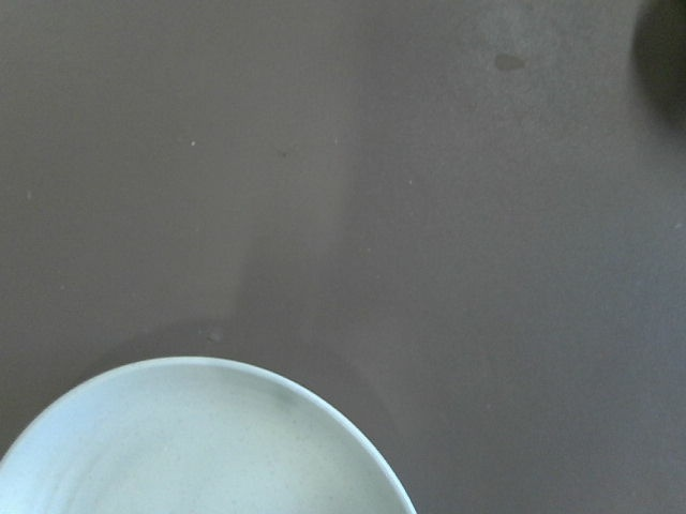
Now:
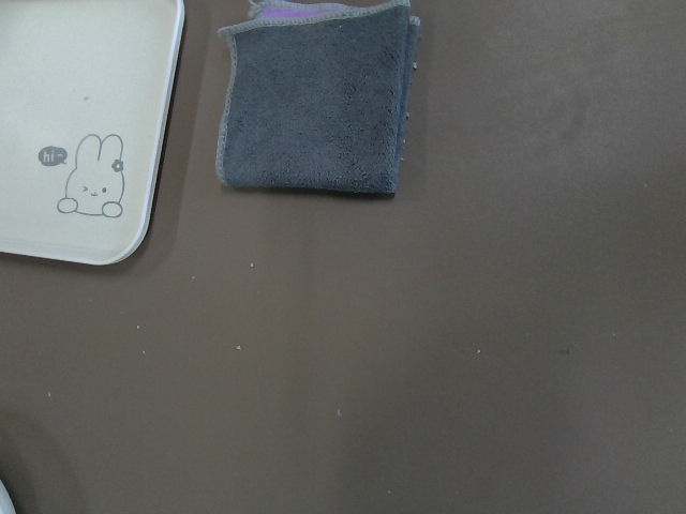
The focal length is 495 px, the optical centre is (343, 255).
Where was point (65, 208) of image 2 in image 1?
out of view
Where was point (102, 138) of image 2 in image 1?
out of view
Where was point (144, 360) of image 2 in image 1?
out of view
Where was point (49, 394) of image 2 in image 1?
out of view
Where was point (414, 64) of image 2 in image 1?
out of view
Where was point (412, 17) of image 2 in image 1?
out of view
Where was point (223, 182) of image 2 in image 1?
out of view
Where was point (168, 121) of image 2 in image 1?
out of view
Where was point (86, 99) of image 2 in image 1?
out of view
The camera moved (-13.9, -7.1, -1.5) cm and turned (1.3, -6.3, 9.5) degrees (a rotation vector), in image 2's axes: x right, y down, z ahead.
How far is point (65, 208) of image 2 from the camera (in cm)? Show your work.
Match in image 1: out of view, so can't triangulate
Depth by eye ≈ 37.9 cm
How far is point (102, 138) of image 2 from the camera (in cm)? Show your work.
Match in image 1: out of view, so can't triangulate
Depth by eye ≈ 37.8 cm
